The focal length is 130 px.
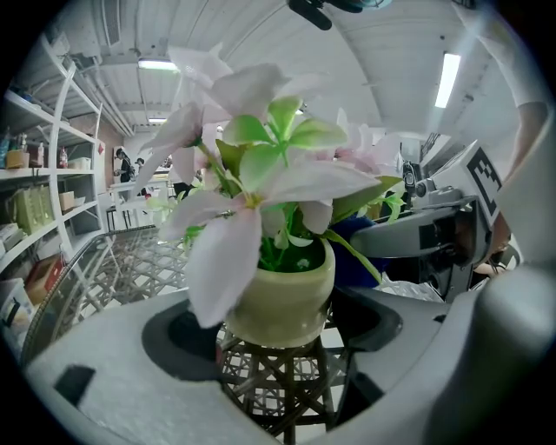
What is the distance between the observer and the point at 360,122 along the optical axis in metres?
2.883

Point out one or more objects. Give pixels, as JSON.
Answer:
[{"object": "pale green flower pot", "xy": [283, 300]}, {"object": "cloth", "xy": [347, 271]}]
